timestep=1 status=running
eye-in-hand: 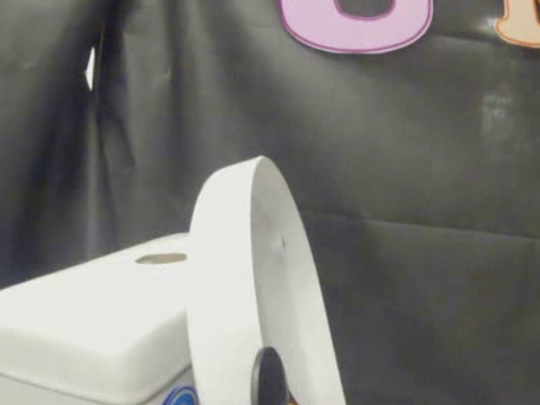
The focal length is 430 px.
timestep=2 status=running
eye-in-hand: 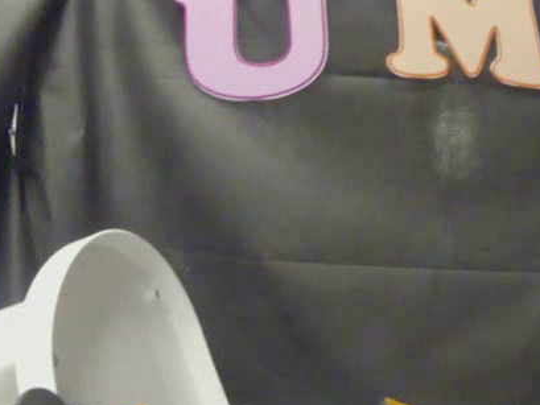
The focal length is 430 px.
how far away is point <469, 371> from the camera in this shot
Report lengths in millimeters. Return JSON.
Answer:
{"answer_mm": 674}
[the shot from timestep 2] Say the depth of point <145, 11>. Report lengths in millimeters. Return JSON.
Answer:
{"answer_mm": 766}
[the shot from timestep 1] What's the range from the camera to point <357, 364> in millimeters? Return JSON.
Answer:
{"answer_mm": 692}
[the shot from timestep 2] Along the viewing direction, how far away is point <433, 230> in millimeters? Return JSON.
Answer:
{"answer_mm": 699}
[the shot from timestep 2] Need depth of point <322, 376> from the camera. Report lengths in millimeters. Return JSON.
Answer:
{"answer_mm": 713}
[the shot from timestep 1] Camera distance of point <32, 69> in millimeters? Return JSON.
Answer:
{"answer_mm": 469}
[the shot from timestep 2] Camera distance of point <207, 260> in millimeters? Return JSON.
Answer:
{"answer_mm": 748}
